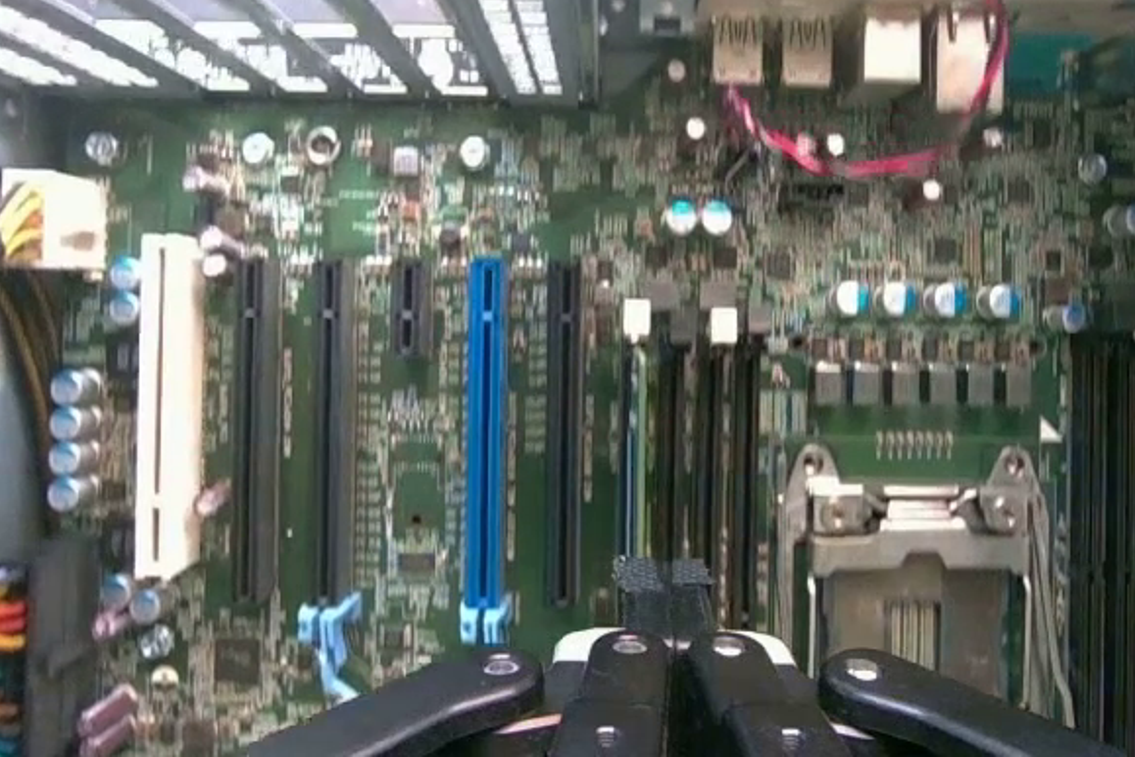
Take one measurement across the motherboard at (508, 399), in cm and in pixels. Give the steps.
True size ≈ 27.7 cm
Opposite edges: (105, 415), (1116, 377)
Size in pixels = √((1116 − 105)² + (415 − 377)²) = 1012 px
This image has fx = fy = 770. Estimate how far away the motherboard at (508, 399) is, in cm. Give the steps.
Distance from the camera = focal length × true size ÷ size in pixels = 770 × 27.7 ÷ 1012 = 21.1 cm
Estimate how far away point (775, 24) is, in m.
0.199
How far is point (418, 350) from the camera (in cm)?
20.1
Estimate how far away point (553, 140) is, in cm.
21.2
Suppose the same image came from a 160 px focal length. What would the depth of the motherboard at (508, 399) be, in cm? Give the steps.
Distance from the camera = focal length × true size ÷ size in pixels = 160 × 27.7 ÷ 1012 = 4.4 cm
